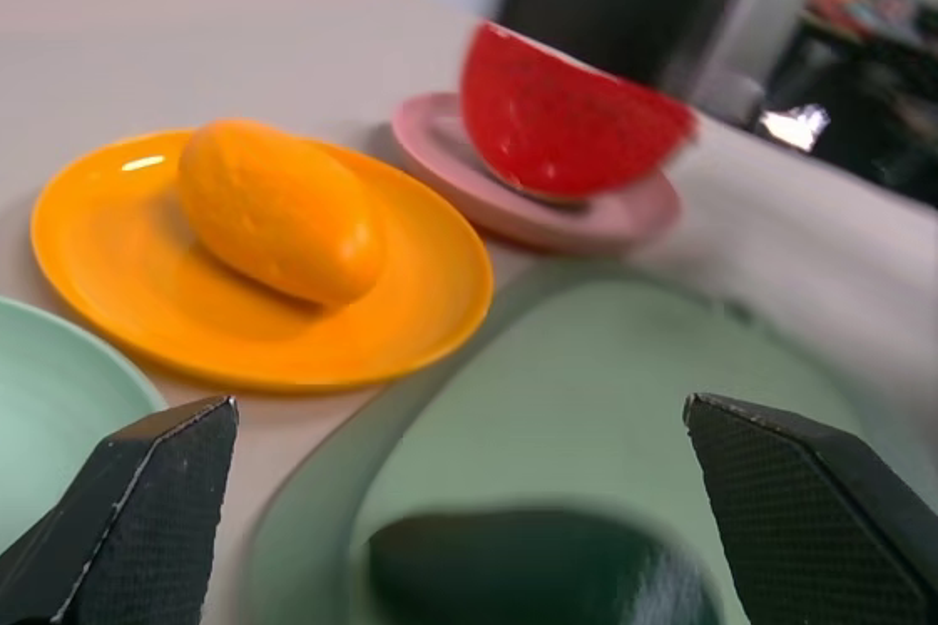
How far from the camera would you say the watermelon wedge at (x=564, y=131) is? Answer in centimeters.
38.3 cm
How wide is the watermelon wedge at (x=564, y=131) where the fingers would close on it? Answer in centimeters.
7.6 cm
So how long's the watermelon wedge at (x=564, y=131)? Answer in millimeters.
129 mm
